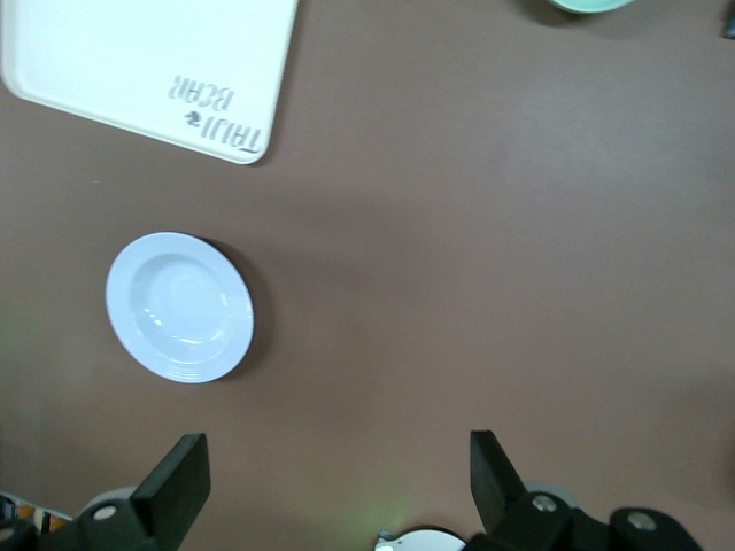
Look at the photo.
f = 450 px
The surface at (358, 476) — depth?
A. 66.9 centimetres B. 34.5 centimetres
A.
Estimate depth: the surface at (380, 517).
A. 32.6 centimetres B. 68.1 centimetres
B.
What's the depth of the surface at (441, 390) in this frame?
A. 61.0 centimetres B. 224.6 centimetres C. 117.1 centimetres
A.
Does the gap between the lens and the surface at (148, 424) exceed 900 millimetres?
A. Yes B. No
B.
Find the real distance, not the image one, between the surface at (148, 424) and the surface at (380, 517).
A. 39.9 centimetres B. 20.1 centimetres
A.
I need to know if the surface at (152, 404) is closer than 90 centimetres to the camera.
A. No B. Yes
B.
